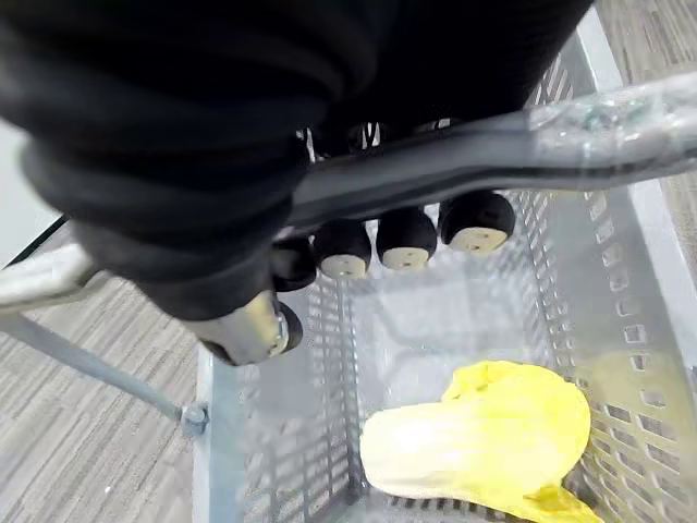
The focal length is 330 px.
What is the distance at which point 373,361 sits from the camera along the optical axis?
38.2 cm

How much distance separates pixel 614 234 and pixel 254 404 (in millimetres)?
238

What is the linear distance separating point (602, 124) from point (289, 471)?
0.27 metres

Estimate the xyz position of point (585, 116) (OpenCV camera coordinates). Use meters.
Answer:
(0.053, -0.034, 0.071)

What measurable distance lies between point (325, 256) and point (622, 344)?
19.0 cm

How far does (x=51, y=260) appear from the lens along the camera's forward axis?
9.2 centimetres

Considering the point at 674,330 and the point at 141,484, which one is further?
the point at 141,484

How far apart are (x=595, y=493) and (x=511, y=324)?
15.8cm

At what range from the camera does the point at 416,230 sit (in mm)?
95

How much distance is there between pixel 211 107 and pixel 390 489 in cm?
32.7

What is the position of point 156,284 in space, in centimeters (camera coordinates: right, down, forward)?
(-3.5, 0.2, 6.3)

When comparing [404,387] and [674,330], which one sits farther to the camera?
[404,387]

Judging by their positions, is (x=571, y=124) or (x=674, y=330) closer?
(x=571, y=124)

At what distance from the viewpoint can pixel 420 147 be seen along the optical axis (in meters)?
0.08

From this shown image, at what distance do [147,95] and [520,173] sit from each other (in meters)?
0.07

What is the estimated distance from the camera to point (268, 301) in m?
0.08

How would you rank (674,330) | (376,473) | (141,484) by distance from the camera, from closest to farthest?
(674,330)
(376,473)
(141,484)

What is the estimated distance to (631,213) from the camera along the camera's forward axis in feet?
0.52

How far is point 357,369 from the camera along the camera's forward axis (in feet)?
1.25

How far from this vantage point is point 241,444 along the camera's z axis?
205 millimetres

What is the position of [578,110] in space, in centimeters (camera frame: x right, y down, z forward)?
(5.2, -3.6, 7.2)

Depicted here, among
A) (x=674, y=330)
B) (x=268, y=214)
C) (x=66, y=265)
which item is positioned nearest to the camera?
(x=268, y=214)

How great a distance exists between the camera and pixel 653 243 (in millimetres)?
150
